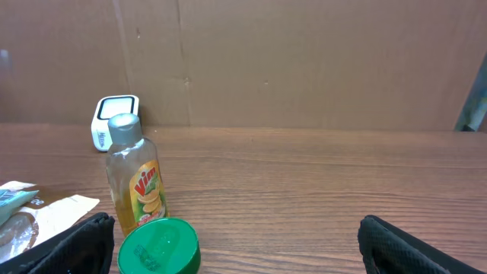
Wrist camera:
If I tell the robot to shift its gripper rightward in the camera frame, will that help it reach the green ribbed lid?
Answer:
No.
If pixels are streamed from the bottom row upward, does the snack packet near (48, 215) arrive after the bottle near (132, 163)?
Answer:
No.
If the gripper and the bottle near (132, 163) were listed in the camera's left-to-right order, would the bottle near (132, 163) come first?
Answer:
Yes.
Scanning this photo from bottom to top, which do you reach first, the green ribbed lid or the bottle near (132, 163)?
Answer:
The green ribbed lid.
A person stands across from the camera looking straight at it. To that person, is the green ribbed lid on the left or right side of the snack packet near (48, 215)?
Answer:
Left.
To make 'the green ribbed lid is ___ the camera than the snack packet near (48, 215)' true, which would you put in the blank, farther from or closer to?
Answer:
Closer to.
